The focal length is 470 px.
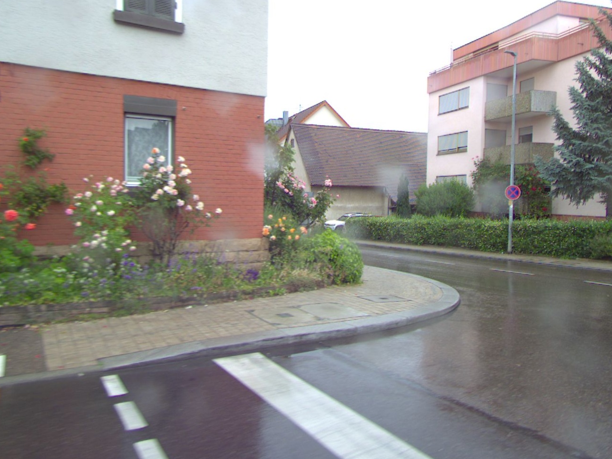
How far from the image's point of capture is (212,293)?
22.9 ft

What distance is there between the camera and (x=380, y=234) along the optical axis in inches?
1154

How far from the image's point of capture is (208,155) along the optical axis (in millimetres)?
8435

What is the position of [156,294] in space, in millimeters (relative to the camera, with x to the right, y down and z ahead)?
(-2127, 883, 6513)

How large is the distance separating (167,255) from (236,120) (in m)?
2.87

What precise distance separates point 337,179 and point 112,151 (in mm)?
32354

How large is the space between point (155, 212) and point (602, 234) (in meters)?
15.6

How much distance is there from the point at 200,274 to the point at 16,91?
3858 mm

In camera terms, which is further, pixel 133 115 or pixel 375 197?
pixel 375 197

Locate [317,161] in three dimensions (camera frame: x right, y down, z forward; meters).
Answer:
(0.97, -5.65, 40.01)

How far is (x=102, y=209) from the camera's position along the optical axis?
6.48 meters

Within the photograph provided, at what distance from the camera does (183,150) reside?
8.24m

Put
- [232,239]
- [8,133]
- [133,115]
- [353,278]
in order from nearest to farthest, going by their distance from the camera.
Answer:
[8,133] → [133,115] → [232,239] → [353,278]

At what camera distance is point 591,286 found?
17.3 metres

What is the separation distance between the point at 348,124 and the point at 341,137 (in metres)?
2.26

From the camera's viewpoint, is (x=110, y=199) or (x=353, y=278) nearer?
(x=110, y=199)

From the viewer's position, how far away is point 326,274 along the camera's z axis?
9.12m

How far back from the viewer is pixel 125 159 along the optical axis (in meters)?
7.98

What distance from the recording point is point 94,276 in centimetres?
628

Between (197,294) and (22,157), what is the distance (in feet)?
11.1

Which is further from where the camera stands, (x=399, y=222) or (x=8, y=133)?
(x=399, y=222)

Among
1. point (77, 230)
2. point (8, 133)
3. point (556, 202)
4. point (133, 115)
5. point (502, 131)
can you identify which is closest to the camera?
point (77, 230)

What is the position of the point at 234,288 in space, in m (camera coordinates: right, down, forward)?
(-1.12, 0.87, 7.17)
